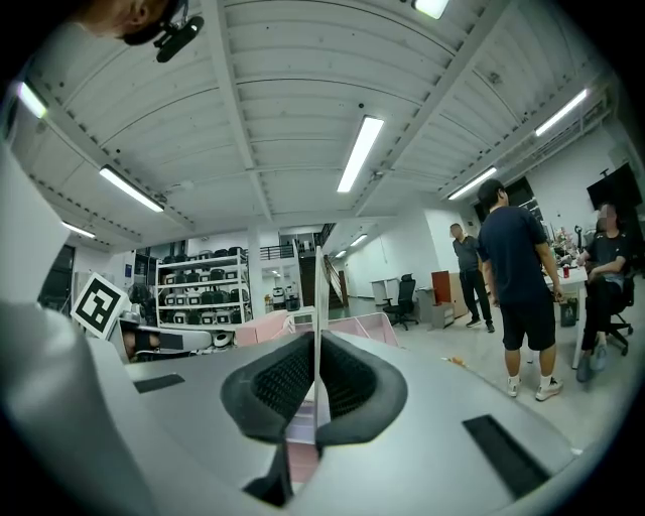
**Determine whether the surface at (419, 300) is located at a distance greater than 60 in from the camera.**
yes

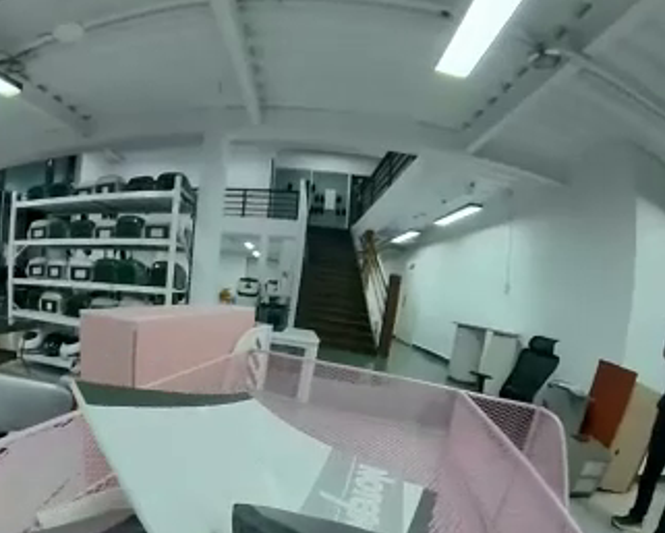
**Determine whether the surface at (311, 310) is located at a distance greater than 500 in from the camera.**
no

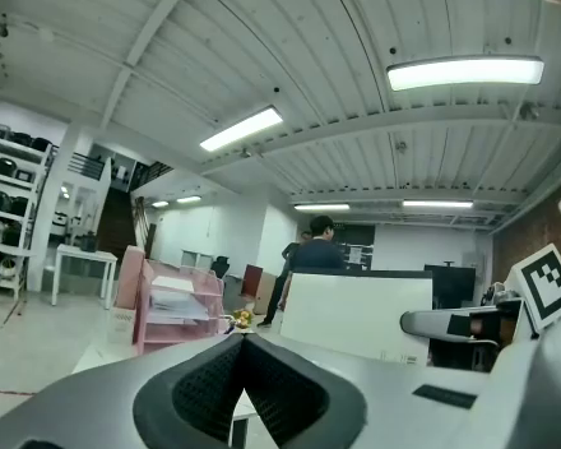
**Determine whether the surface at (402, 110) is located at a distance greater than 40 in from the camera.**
yes

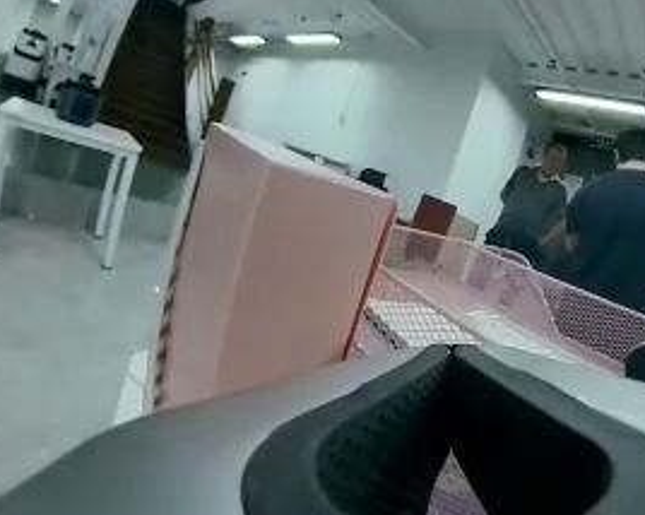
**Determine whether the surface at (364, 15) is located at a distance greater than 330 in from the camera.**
no

